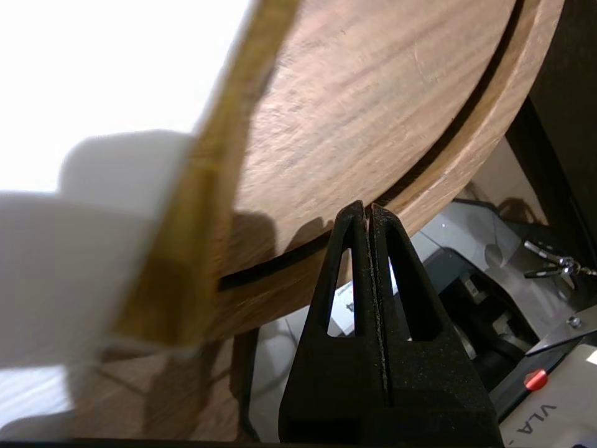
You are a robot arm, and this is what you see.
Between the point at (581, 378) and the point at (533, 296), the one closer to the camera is the point at (581, 378).
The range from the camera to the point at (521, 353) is 14.8 inches.
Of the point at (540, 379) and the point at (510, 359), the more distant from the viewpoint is the point at (510, 359).
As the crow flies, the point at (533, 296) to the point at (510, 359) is 6.8 inches.
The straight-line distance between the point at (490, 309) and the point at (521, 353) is 8.6 inches.
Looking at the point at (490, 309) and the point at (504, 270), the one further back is the point at (490, 309).
